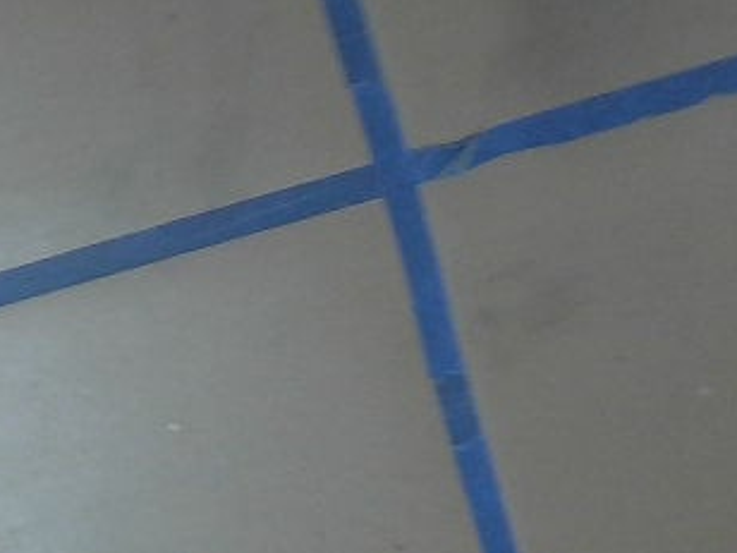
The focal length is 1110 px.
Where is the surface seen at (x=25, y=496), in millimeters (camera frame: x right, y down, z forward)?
(-103, 67, 328)

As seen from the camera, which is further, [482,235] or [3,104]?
[482,235]

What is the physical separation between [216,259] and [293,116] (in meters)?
0.046

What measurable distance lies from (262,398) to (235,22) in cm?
10.9

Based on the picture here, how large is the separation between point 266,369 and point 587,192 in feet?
0.336

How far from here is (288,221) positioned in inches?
12.23

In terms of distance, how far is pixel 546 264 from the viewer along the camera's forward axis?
1.058ft

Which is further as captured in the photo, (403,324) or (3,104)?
(403,324)

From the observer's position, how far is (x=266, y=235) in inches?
12.25

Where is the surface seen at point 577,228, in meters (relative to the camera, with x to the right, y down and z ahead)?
(0.057, -0.013, 0.320)

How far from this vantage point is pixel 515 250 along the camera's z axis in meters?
0.320

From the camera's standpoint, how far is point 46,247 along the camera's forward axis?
306 millimetres

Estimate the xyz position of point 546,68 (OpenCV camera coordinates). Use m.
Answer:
(0.047, -0.056, 0.305)

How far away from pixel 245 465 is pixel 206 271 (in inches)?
2.43

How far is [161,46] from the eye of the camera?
29.2cm

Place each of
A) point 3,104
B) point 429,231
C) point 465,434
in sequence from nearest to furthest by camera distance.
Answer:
1. point 3,104
2. point 429,231
3. point 465,434

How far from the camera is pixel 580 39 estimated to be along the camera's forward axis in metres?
0.303

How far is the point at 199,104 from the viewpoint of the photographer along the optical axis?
0.298m

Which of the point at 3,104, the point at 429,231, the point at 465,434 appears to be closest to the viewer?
the point at 3,104

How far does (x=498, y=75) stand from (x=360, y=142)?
0.041 metres

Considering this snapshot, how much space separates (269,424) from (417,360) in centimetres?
4.7

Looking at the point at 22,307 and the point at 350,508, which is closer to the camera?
the point at 22,307

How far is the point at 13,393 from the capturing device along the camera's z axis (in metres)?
0.318
